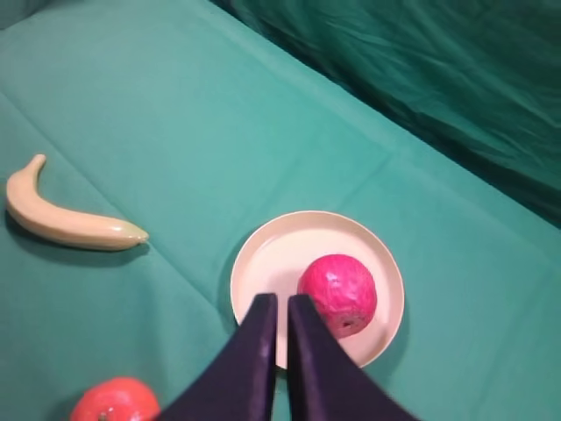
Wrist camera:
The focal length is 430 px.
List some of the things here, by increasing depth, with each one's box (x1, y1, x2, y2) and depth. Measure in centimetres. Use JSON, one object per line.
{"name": "red apple", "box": [70, 377, 160, 421], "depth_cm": 36.4}
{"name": "pink round fruit", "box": [298, 254, 377, 339], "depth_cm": 39.8}
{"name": "yellow banana", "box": [6, 154, 148, 251], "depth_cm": 47.4}
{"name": "pale pink plate", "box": [231, 210, 404, 368], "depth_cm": 49.1}

